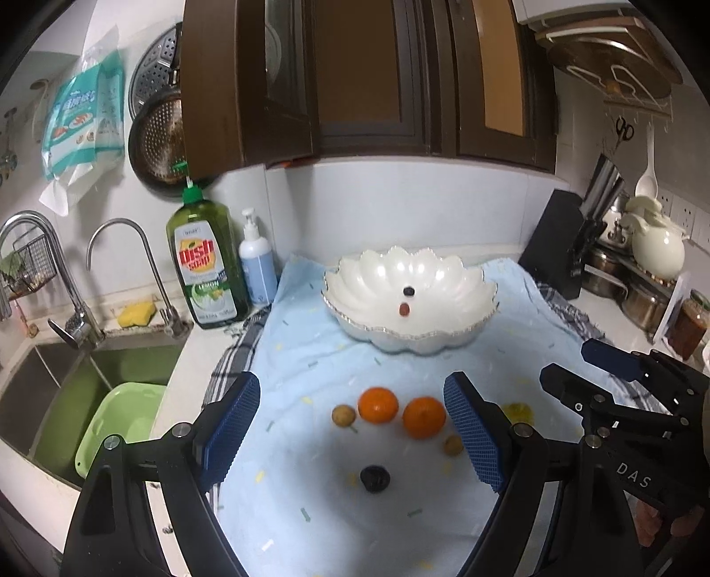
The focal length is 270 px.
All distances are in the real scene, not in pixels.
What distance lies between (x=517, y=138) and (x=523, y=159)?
0.061m

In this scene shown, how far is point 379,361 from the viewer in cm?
37.1

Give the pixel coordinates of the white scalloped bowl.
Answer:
(439, 275)

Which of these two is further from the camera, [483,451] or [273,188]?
[273,188]

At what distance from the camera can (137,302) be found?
19.68 inches

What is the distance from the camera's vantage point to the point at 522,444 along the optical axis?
63 mm

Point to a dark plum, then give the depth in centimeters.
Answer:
(375,478), 21.3 centimeters

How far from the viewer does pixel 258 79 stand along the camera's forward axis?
181 millimetres

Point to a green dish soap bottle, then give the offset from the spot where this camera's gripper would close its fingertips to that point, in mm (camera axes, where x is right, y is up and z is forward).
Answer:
[207, 266], offset (-233, 91, 264)

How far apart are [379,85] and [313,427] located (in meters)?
0.700

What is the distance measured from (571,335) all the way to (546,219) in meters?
0.266

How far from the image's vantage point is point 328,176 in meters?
0.463

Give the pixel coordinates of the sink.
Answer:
[53,382]

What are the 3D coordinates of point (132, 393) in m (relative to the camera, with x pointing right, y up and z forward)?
(-0.514, -0.213, 0.458)

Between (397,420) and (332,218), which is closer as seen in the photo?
(397,420)

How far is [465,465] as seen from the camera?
22.7 centimetres

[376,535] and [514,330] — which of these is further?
[514,330]

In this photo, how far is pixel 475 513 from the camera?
0.588 ft

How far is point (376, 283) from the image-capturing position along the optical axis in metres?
0.524

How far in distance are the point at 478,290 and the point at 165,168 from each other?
58.9 centimetres

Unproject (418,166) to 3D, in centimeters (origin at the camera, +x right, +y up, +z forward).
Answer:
(13.1, 26.4, 47.5)

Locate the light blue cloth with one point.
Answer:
[311, 355]

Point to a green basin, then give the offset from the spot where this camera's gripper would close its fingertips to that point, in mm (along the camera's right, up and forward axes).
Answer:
(129,413), offset (-529, -231, 316)
